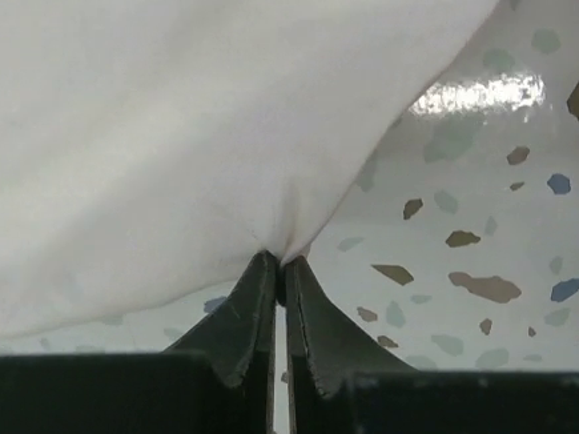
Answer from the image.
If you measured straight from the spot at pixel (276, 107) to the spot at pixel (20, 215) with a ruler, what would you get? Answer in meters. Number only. 0.118
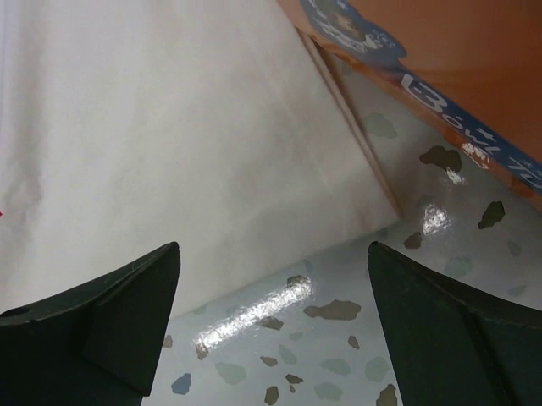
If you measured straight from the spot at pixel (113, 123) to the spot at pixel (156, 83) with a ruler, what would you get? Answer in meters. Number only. 0.037
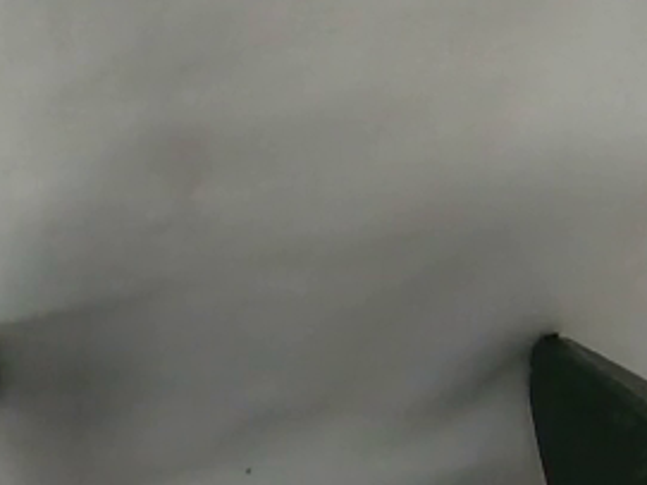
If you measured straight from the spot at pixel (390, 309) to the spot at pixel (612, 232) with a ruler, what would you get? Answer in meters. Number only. 0.036
